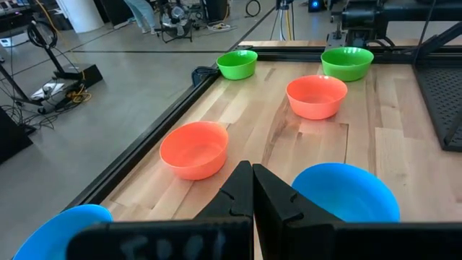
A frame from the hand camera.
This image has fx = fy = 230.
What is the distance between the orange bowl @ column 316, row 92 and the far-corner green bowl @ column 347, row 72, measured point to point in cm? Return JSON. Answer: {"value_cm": 9.6}
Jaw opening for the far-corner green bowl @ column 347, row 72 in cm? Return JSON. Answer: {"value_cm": 10.5}
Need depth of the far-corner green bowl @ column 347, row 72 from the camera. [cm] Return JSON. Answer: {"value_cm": 54.7}
